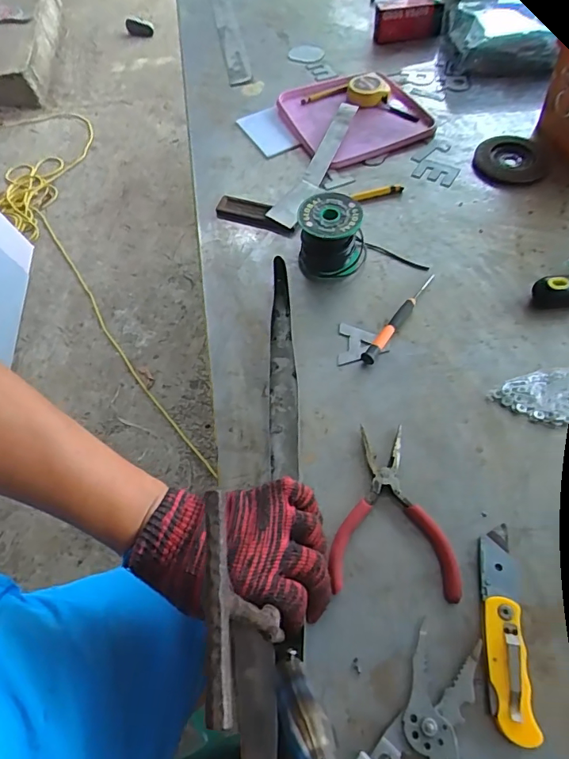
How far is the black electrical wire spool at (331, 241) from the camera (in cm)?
53.8
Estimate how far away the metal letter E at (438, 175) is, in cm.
63.7
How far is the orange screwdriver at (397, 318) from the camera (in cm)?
51.1
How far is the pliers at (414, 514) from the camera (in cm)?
40.5
